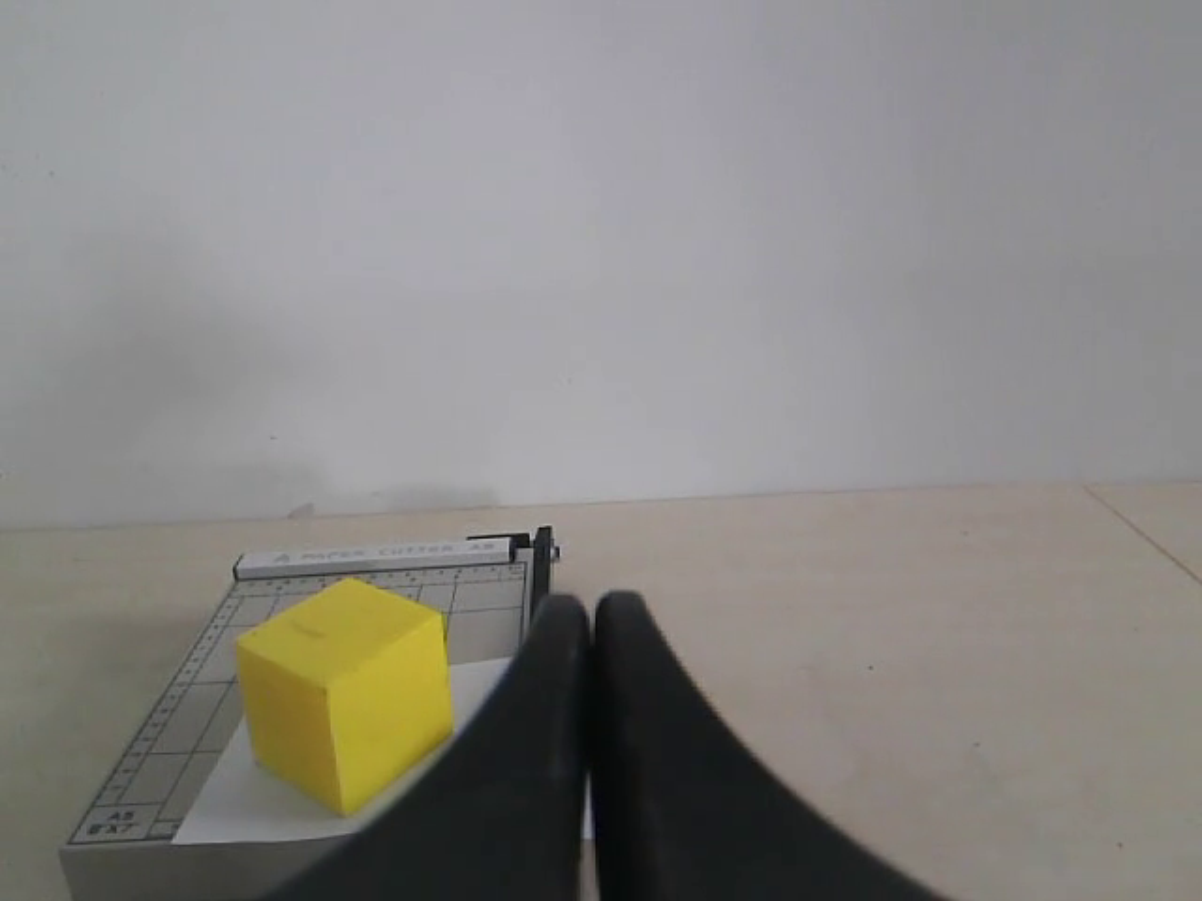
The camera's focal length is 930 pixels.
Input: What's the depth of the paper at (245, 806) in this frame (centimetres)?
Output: Around 37.9 cm
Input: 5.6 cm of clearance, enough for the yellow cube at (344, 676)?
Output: No
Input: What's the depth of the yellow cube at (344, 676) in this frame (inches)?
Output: Around 14.1 in
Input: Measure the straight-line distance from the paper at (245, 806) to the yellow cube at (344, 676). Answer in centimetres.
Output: Around 7.7 cm
